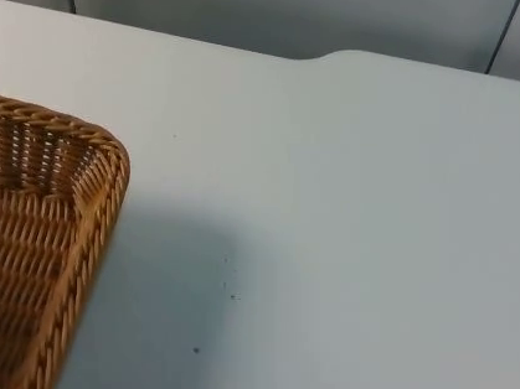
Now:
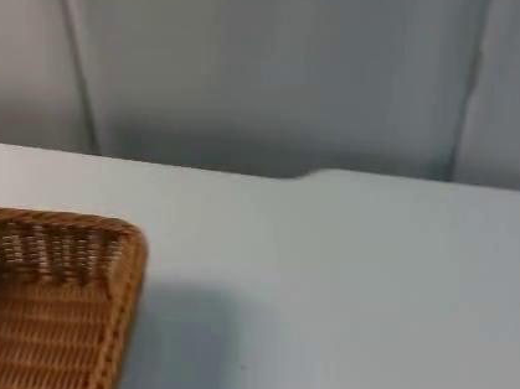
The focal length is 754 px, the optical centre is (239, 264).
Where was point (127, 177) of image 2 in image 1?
[104, 45]
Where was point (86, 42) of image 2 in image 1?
out of view
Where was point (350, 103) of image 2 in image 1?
out of view
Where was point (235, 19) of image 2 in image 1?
out of view
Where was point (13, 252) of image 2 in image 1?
out of view
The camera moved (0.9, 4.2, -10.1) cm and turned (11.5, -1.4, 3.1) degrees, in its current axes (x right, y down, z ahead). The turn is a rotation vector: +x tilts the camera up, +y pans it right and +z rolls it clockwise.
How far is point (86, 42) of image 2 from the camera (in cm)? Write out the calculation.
In image 1: out of view, so can't triangulate
Depth ≈ 78.8 cm
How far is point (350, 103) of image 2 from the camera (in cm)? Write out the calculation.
In image 1: out of view, so can't triangulate
Depth ≈ 79.0 cm
